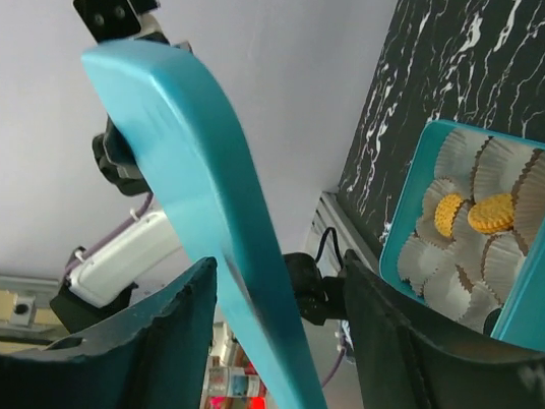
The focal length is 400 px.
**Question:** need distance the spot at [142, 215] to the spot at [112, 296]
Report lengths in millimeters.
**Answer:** 106mm.

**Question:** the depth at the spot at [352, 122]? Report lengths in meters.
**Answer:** 0.779m.

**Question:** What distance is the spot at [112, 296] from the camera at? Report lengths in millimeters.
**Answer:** 483mm.

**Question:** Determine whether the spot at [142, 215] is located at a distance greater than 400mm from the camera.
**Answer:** Yes.

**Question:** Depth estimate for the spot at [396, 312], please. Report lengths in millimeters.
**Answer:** 89mm.

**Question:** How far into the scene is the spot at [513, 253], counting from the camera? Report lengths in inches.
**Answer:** 12.3in.

